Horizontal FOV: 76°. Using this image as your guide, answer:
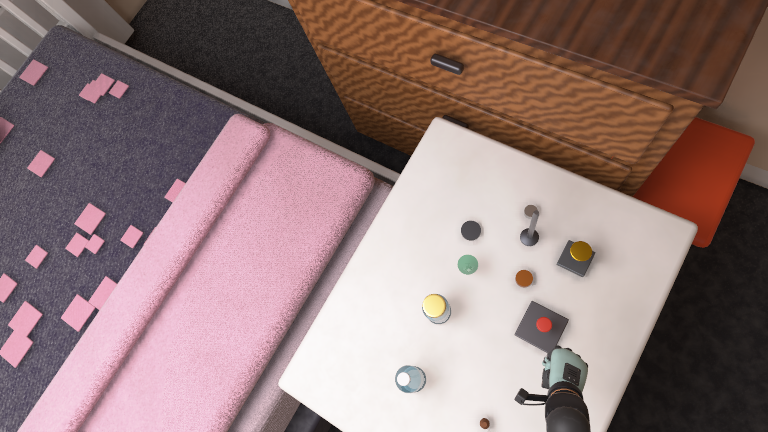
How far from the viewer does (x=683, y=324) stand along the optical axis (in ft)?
6.411

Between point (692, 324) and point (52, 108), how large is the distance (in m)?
2.706

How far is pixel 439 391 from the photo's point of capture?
1378 mm

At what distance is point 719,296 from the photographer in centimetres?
196.0

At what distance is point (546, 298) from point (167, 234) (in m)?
1.213

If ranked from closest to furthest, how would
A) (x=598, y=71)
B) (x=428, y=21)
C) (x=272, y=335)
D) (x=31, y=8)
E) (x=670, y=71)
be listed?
(x=670, y=71) → (x=598, y=71) → (x=428, y=21) → (x=272, y=335) → (x=31, y=8)

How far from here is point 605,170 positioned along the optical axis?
151.3 cm

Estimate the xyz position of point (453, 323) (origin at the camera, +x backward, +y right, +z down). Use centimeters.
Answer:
(-142.8, 20.0, 31.0)

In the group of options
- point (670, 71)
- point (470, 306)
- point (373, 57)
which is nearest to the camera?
point (670, 71)

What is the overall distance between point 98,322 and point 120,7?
222.6 cm

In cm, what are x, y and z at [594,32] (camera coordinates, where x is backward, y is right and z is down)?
(-111.5, 47.4, -41.3)

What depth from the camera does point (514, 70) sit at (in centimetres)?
129.6

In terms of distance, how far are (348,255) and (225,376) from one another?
53.3cm

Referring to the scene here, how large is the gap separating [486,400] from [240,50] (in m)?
2.351

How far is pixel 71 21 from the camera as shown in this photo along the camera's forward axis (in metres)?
2.307

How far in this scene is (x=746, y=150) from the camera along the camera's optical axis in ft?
5.473

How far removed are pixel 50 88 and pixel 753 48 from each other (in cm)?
255.9

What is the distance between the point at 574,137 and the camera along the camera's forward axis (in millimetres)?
1437

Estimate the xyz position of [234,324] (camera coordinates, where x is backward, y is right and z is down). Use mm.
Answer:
(-1560, -471, 342)

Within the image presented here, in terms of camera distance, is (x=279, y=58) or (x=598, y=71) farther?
(x=279, y=58)

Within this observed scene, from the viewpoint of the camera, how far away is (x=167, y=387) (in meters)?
1.539

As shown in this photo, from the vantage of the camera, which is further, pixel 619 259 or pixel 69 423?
pixel 69 423

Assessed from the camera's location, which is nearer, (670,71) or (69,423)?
(670,71)
